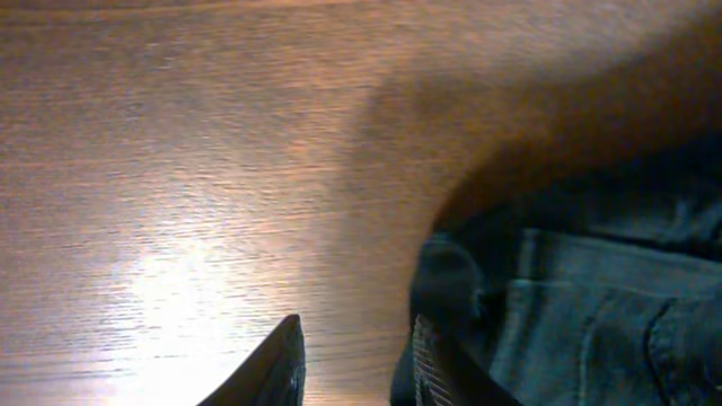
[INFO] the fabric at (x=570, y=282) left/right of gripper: right
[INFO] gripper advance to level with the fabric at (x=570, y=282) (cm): 4.3
